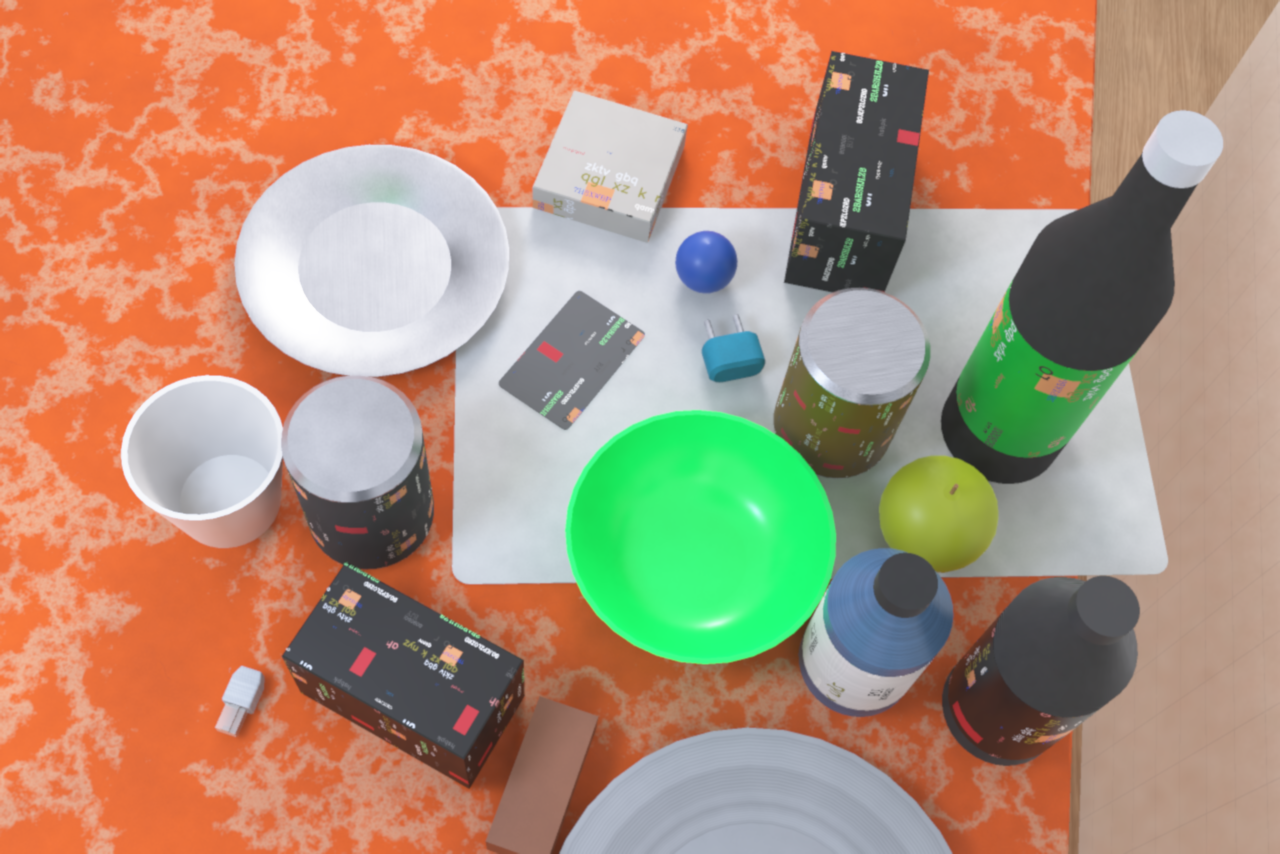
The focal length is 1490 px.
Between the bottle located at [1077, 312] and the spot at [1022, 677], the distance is 0.18 metres.
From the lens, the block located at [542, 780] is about 0.80 metres away.
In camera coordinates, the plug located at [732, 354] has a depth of 0.92 metres.
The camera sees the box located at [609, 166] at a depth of 0.97 metres.
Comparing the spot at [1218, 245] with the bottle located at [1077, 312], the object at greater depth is the spot at [1218, 245].
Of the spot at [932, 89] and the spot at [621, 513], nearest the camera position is the spot at [621, 513].
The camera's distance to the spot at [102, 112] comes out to 1.00 metres.
